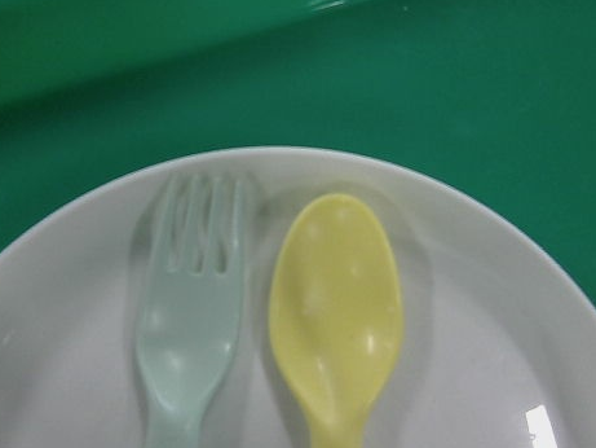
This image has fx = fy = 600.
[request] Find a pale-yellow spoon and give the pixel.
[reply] (336,316)
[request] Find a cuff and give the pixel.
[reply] No cuff in view, so I can't say.
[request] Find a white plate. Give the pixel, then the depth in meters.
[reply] (524,342), 0.153 m
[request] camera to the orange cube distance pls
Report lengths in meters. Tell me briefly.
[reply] The camera can't see the orange cube from here.
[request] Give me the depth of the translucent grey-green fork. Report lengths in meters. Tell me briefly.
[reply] Around 0.146 m.
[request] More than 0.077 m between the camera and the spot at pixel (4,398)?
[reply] Yep.
